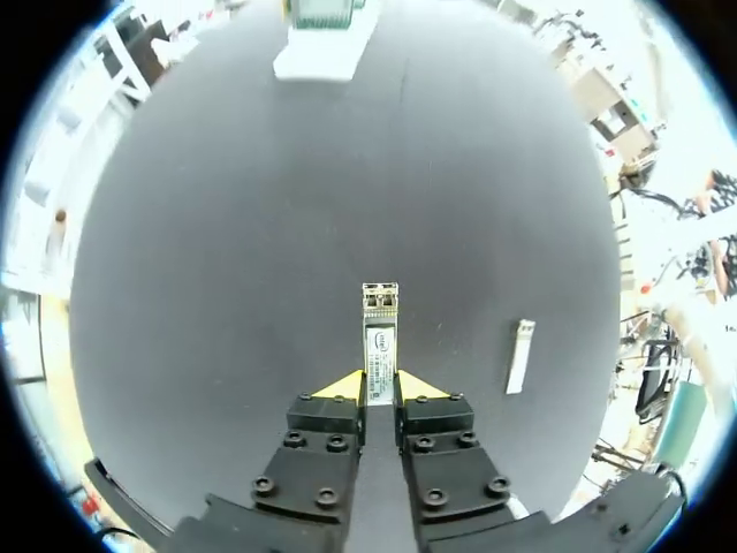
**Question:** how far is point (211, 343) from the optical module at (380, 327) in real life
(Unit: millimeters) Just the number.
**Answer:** 115

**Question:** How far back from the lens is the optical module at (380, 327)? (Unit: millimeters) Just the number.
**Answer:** 108

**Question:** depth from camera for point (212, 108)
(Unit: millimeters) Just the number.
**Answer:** 144

